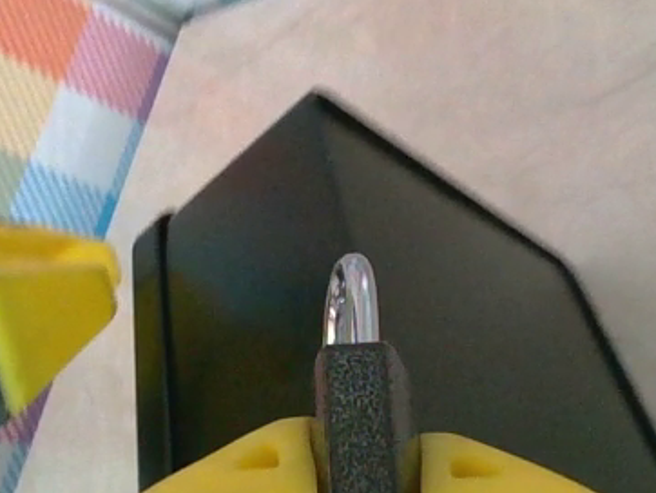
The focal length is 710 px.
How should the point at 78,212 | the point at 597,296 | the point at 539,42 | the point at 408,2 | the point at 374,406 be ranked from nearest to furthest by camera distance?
the point at 374,406
the point at 597,296
the point at 539,42
the point at 408,2
the point at 78,212

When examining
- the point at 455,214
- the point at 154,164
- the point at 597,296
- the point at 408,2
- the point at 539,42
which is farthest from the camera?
the point at 154,164

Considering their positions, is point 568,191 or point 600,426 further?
point 568,191

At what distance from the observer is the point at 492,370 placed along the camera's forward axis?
0.661ft

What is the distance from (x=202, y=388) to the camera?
0.632 ft

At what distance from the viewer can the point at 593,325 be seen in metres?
0.293

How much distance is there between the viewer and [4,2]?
69.0 centimetres

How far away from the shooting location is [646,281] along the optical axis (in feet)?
0.974

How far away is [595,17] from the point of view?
0.359 m

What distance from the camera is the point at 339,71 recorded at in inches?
20.00

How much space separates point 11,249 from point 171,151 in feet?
1.484

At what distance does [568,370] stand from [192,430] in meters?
0.131

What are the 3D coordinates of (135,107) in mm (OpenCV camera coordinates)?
(-211, -153, 784)

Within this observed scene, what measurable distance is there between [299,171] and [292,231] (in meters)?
0.018

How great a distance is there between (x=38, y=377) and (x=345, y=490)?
0.407ft

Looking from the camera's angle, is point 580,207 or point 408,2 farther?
point 408,2

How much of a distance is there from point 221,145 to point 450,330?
1.419 feet

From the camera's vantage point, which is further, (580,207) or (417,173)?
(580,207)

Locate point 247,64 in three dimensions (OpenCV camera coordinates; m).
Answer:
(-0.069, -0.158, 0.612)

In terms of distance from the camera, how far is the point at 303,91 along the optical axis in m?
0.535

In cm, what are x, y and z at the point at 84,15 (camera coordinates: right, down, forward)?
(-25.4, -24.2, 74.2)

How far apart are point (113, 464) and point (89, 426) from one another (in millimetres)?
58

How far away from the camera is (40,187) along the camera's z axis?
2.367ft
